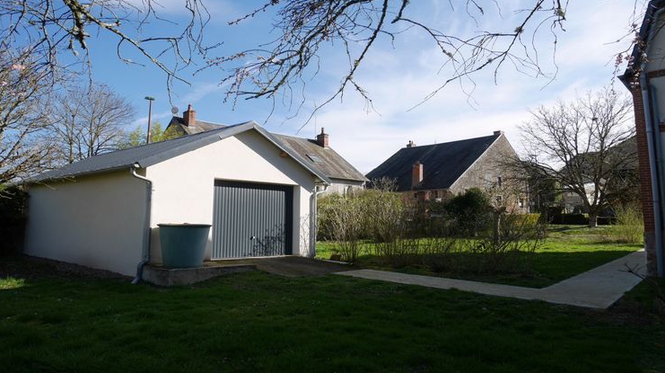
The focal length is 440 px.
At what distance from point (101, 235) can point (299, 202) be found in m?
5.12

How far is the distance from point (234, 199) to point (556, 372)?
901cm

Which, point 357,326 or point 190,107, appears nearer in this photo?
point 357,326

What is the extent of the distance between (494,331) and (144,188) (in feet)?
24.9

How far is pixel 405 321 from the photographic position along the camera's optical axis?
547cm

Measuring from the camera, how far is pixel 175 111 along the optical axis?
15.6ft

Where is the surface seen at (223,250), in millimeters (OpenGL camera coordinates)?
(-2759, -1607, -11131)

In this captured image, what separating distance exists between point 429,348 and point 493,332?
105cm

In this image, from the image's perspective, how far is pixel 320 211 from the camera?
19.0 meters

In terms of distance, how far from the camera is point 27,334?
182 inches

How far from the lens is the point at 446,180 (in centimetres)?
3421

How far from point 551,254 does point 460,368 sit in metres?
11.5

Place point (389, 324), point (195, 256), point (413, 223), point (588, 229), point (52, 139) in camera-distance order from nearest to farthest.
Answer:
point (389, 324)
point (195, 256)
point (413, 223)
point (52, 139)
point (588, 229)

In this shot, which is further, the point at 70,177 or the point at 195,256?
the point at 70,177

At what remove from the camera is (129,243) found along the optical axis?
32.1 ft

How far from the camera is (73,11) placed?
154 inches

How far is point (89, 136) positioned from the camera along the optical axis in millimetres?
25789

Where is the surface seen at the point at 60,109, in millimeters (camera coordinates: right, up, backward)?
(-10186, 2890, -16535)

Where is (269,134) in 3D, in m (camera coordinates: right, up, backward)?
(-1.69, 1.40, -11.88)

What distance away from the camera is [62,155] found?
524 inches

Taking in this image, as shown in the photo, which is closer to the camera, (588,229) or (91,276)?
(91,276)

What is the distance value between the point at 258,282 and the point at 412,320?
3.89 m

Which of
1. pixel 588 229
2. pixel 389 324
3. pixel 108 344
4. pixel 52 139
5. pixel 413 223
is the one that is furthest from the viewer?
pixel 588 229
